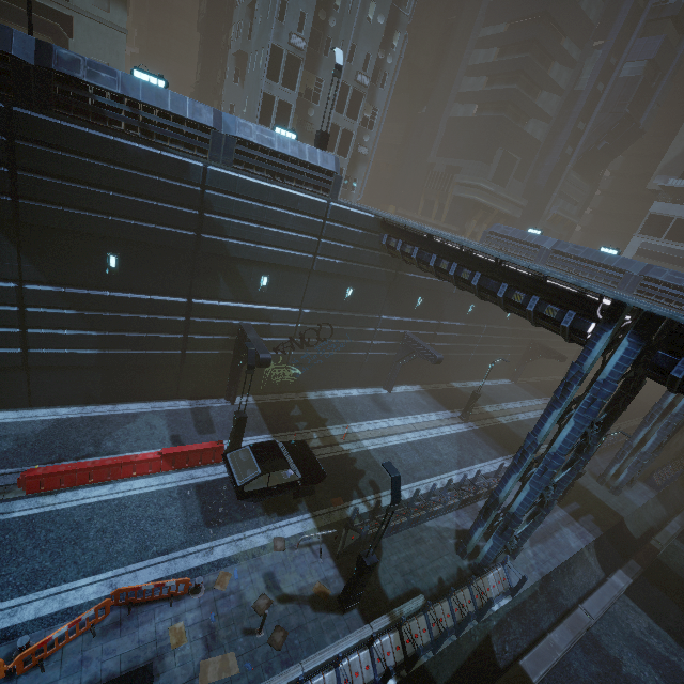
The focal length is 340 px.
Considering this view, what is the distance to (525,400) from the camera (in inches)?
1299

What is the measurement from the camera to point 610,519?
20250mm

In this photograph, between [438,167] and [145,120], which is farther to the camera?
[438,167]

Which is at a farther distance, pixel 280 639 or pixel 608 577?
pixel 608 577

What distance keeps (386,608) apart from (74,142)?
19626 millimetres

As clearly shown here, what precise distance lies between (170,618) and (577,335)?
15.7 meters

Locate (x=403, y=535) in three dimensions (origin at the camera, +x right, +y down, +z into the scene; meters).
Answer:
(2.70, 8.52, 15.02)

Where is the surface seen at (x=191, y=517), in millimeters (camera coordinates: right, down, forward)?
(-5708, 6683, 13000)

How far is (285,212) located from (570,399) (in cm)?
1424

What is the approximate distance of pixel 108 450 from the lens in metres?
14.6

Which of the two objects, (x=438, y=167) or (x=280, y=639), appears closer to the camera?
(x=280, y=639)

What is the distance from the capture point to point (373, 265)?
826 inches

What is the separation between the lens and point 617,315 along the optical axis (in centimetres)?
1046

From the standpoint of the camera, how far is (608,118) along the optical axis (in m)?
40.4

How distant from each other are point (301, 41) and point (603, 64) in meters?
36.3

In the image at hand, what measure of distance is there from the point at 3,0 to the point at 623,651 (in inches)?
1897

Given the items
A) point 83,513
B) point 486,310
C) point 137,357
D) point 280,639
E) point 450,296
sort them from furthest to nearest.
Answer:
point 486,310 → point 450,296 → point 137,357 → point 83,513 → point 280,639

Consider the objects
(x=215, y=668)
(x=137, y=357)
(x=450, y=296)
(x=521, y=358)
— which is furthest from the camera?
(x=521, y=358)

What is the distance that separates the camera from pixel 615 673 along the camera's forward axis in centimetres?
1343

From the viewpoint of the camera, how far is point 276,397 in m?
21.6

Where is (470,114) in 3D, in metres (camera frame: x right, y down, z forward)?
(15.96, -28.14, 42.38)

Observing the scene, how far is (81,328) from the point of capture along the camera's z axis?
14750 mm

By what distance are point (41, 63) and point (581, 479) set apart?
3425 cm
